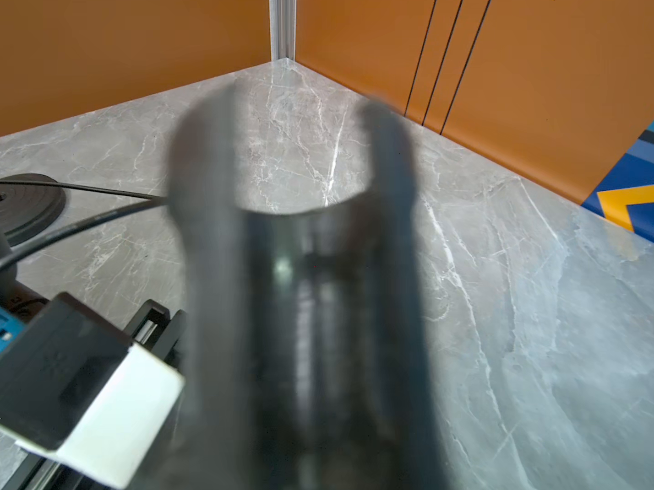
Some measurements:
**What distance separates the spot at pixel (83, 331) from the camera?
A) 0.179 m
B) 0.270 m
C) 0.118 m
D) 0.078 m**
D) 0.078 m

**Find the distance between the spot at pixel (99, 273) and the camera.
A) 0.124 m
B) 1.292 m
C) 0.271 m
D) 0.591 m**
C) 0.271 m

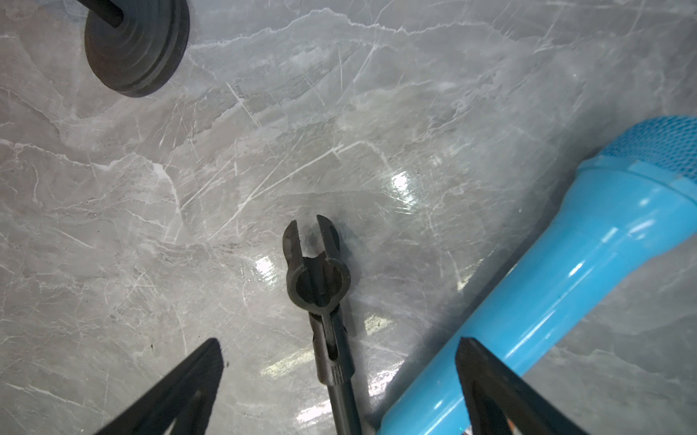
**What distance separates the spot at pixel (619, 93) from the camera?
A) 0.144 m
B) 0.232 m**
A) 0.144 m

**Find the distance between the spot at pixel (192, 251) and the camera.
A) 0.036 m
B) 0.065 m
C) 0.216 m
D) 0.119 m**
C) 0.216 m

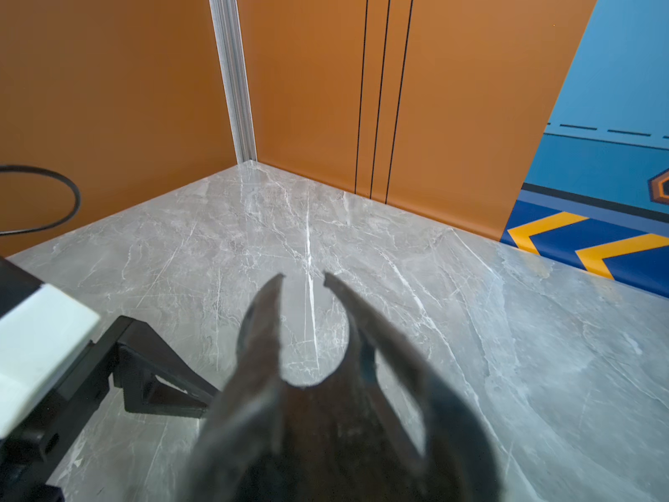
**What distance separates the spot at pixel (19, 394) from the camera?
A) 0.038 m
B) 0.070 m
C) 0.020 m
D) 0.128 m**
B) 0.070 m

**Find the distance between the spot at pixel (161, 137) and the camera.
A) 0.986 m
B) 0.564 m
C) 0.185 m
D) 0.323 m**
B) 0.564 m

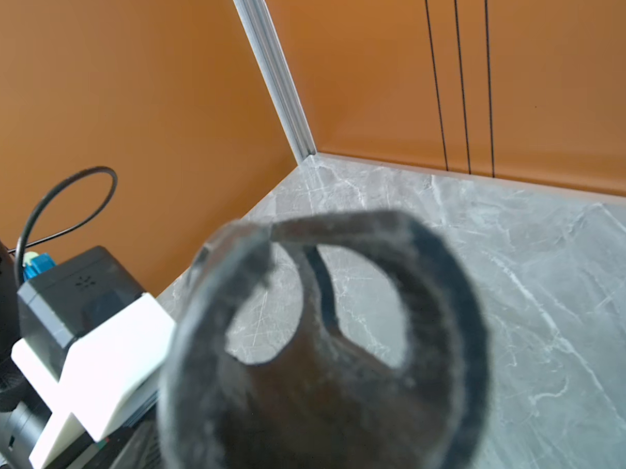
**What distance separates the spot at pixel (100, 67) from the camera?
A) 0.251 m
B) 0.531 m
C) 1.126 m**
B) 0.531 m

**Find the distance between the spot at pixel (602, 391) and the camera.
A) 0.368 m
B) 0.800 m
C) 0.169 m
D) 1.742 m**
A) 0.368 m

